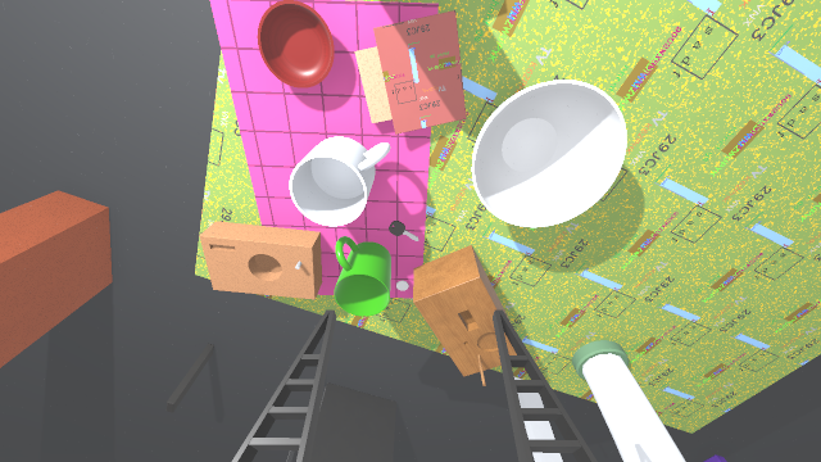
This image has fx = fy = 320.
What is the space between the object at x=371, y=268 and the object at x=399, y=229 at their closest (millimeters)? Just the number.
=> 27
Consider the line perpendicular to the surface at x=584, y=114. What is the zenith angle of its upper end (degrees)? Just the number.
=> 52
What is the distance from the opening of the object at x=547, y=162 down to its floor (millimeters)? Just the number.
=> 64
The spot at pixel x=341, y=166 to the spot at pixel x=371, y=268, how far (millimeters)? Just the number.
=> 138
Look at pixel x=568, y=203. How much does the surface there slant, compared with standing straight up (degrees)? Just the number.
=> 24
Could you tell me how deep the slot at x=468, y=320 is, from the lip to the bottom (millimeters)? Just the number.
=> 13
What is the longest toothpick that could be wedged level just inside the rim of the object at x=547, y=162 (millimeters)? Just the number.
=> 154
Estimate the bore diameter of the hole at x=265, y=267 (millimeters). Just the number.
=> 47
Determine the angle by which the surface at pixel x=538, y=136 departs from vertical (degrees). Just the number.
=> 90
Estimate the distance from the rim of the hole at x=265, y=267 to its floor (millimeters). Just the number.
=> 20
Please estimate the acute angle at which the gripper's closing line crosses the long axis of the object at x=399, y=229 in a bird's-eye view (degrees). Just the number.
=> 34
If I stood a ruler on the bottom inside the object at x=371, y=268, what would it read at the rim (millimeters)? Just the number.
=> 76
